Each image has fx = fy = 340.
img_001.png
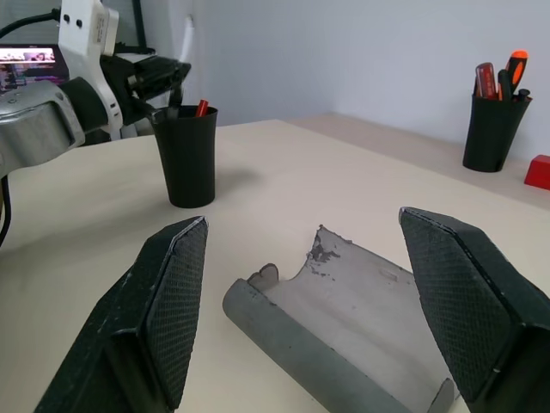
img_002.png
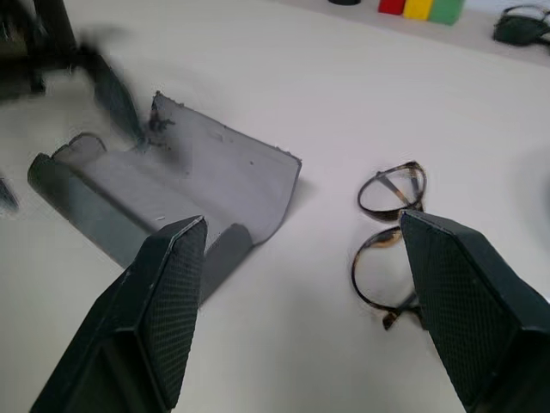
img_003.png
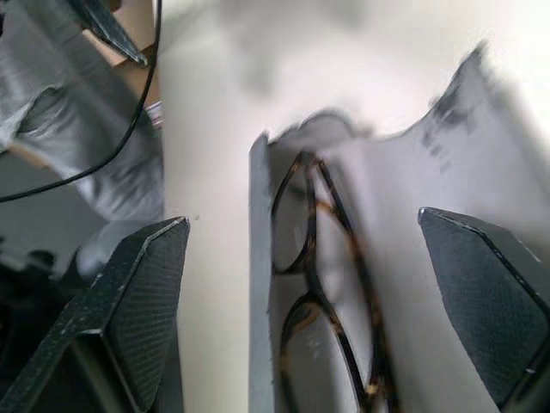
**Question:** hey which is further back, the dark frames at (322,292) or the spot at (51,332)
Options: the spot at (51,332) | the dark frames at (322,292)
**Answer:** the dark frames at (322,292)

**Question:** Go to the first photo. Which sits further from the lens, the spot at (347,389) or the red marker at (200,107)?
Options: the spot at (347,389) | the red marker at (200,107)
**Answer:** the red marker at (200,107)

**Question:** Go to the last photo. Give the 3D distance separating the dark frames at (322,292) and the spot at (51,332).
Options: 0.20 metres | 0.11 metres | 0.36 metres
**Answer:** 0.11 metres

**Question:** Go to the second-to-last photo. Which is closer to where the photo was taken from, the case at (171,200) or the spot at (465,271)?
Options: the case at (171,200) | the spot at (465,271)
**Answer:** the spot at (465,271)

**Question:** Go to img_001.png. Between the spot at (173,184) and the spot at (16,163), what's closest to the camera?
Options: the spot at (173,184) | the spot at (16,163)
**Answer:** the spot at (16,163)

